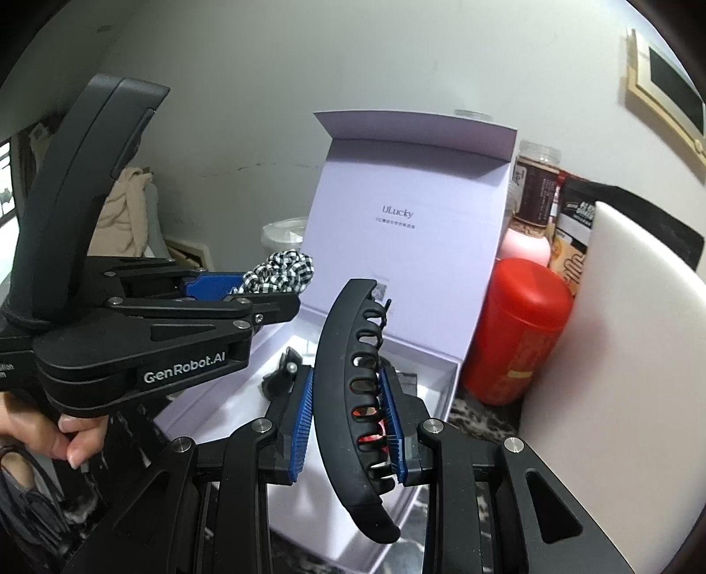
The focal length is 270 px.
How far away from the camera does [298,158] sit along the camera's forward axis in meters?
0.510

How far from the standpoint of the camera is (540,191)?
244 mm

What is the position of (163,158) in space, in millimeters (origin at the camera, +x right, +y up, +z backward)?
(-689, 535, -738)

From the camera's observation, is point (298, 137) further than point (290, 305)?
Yes

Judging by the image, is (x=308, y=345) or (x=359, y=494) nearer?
(x=359, y=494)

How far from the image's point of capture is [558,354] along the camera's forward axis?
212 mm

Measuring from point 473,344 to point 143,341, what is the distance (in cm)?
29.2

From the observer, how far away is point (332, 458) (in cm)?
8.9

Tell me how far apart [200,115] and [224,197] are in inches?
10.93

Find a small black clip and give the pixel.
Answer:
(283, 375)

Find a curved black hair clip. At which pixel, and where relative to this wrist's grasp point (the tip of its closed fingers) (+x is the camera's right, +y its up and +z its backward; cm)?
(349, 398), offset (-0.1, -0.2, 2.6)

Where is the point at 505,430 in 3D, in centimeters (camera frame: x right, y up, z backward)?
(18.1, -14.8, -24.9)

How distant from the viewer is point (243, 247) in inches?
29.04

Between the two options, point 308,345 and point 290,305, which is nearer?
point 290,305

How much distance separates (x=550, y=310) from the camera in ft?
0.642

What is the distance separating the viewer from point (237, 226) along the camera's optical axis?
70.9 centimetres

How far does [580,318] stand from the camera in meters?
0.180

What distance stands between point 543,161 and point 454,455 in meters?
0.333

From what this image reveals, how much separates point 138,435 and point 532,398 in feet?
1.503
